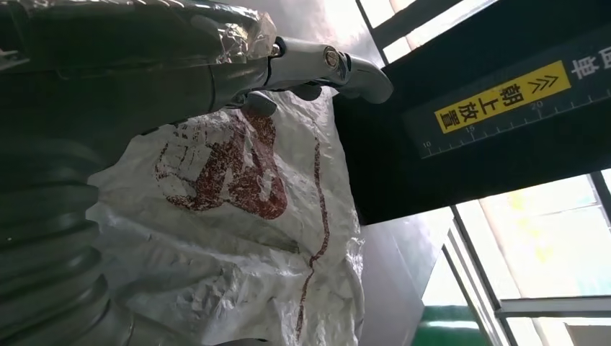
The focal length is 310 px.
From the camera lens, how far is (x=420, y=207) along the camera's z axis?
13.17 inches

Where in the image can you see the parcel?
[238, 217]
